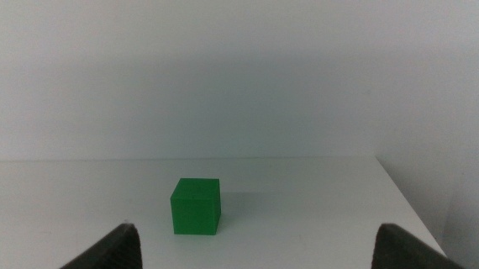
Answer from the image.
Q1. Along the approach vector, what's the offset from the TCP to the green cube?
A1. 0.289 meters

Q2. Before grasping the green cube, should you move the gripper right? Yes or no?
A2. no

